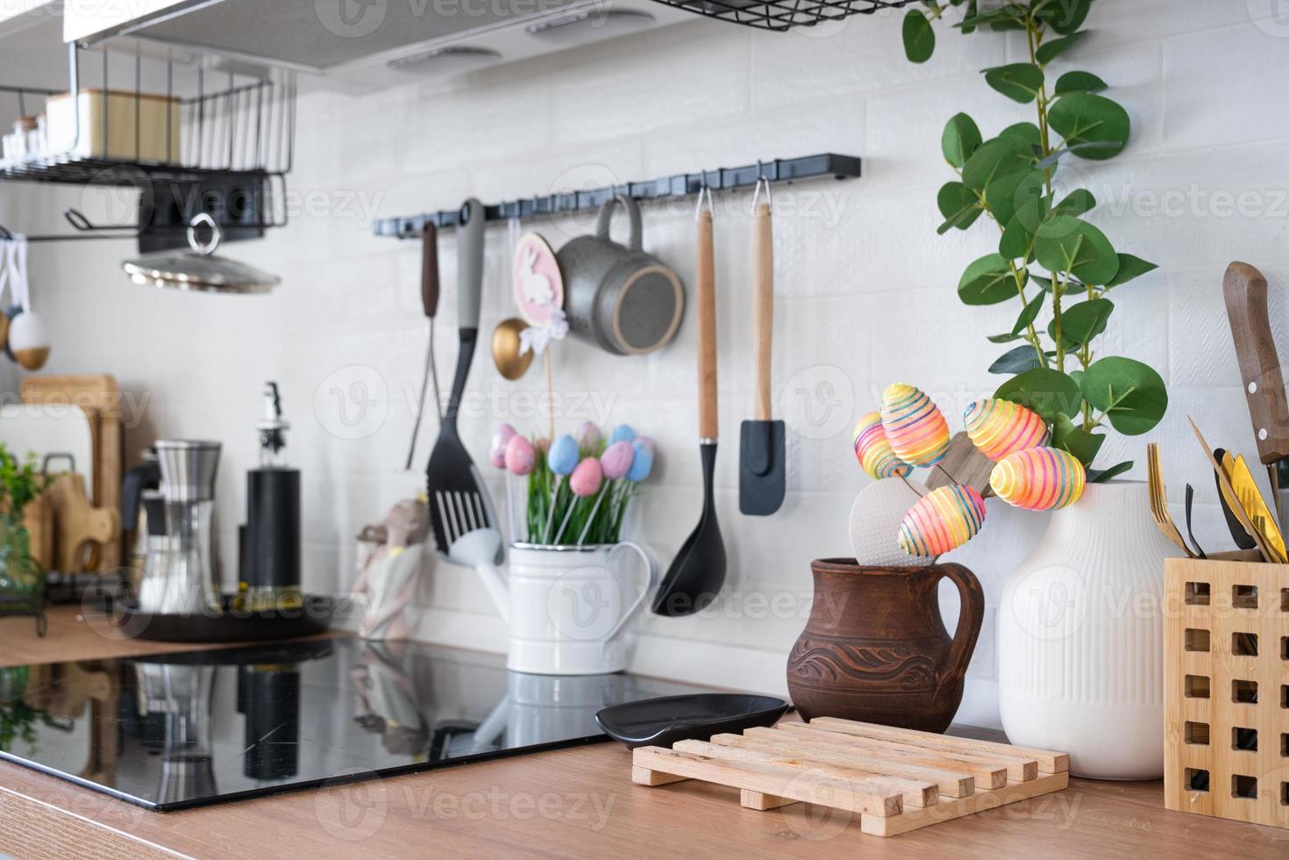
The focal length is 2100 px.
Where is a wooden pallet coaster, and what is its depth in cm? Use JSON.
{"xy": [860, 771], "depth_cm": 126.6}
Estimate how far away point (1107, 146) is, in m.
1.405
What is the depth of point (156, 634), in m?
1.857
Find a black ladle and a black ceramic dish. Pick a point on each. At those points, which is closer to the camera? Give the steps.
Black ladle: at (704, 541), depth ≈ 159.7 cm
Black ceramic dish: at (224, 623), depth ≈ 185.3 cm
Compare the depths: 159.7 < 185.3
Closer to the camera: black ladle
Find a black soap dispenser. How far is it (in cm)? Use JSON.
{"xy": [271, 521], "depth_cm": 190.7}
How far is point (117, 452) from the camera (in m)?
2.190
